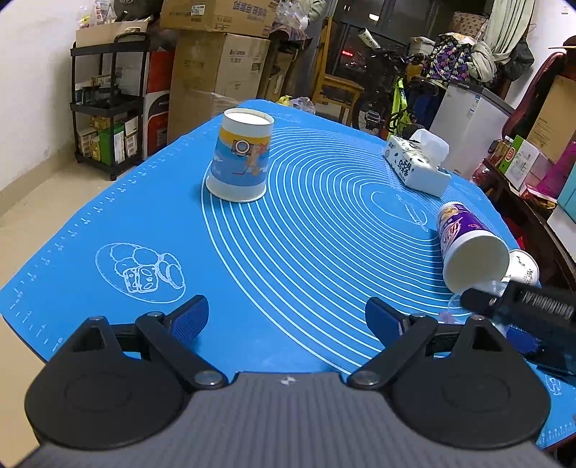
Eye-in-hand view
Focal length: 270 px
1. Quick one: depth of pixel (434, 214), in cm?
38.6
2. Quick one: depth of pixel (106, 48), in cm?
58.1
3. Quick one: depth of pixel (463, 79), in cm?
148.6
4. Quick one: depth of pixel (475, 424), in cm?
3.6
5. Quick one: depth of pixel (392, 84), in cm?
132.8
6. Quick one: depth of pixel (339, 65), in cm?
261.6
